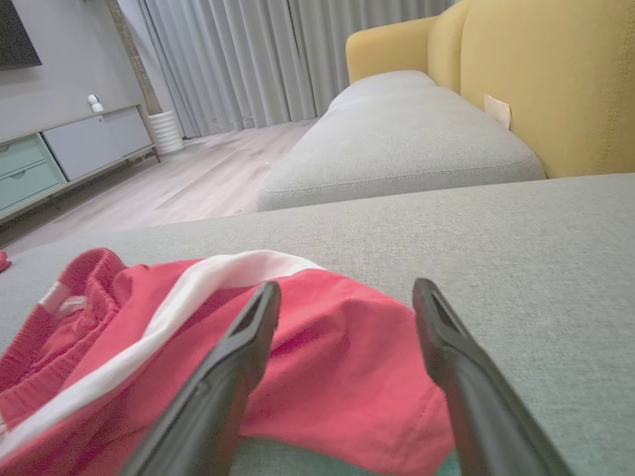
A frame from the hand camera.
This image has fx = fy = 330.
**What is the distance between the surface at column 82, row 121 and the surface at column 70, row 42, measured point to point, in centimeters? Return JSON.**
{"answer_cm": 93.3}

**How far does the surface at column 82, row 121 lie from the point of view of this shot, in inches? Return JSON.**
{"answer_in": 93.0}

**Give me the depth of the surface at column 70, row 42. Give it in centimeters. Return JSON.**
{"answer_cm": 275.9}

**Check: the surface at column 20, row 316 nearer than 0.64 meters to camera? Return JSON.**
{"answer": true}

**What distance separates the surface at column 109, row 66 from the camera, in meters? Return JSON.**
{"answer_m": 3.115}

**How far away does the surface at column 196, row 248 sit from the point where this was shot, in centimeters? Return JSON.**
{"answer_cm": 36.2}

